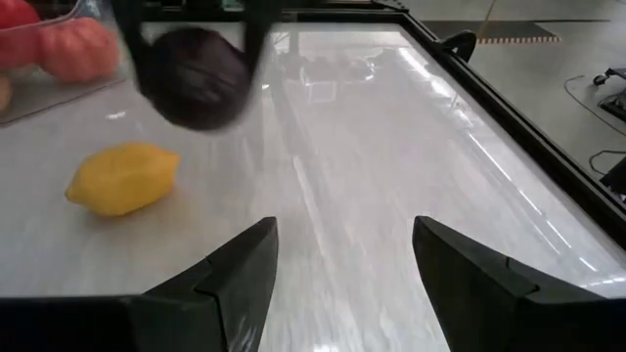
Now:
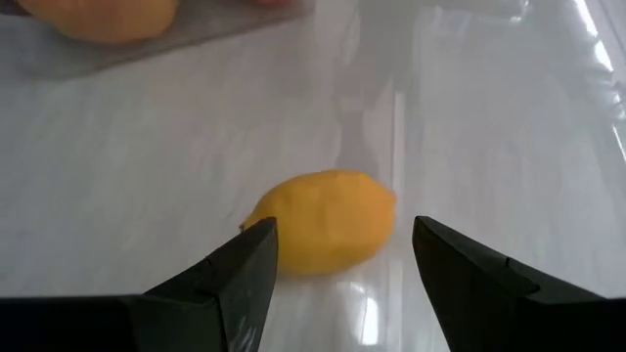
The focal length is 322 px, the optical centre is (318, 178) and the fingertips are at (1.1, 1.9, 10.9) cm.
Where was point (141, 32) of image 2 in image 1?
out of view
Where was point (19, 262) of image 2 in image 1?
out of view
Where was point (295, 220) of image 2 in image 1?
[97, 173]
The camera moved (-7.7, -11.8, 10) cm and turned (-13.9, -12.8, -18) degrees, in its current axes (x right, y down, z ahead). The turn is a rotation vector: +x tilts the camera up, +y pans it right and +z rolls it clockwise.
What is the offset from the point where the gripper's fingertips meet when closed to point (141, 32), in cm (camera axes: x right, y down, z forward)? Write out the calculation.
Same point in image 1: out of view, so can't triangulate
Estimated depth ~ 21.2 cm
Right of the camera ~ -11.8 cm
Down from the camera ~ -9.8 cm
From the fingertips = (right, down, depth) - fingertips = (-11.8, -9.8, 21.2) - (1.1, 1.9, 10.9) = (-12.9, -11.7, 10.3) cm
Would the fingertips close on that exact spot? no
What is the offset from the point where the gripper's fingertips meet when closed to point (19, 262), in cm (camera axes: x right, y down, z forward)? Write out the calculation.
Same point in image 1: out of view, so can't triangulate
Estimated depth ~ 15.8 cm
Right of the camera ~ -14.9 cm
Down from the camera ~ 4.2 cm
From the fingertips = (right, down, depth) - fingertips = (-14.9, 4.2, 15.8) - (1.1, 1.9, 10.9) = (-16.0, 2.3, 4.9) cm
Would the fingertips close on that exact spot? no
